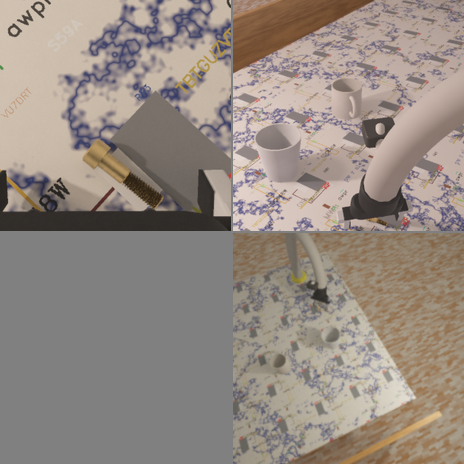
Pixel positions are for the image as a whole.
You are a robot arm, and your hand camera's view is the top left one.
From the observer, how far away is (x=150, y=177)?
179mm

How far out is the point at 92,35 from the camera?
187 millimetres

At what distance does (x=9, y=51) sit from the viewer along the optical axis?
18.7 centimetres

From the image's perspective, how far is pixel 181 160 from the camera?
0.180m

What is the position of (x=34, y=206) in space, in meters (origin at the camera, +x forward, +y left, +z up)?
(0.178, 0.037, -0.042)

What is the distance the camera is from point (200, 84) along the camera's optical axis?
0.184 metres

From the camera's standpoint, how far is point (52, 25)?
0.188 metres

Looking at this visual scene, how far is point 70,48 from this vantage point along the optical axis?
0.187 metres

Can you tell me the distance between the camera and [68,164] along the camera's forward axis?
0.592 feet

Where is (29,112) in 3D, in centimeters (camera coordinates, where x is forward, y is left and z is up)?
(18.3, 4.1, 0.1)
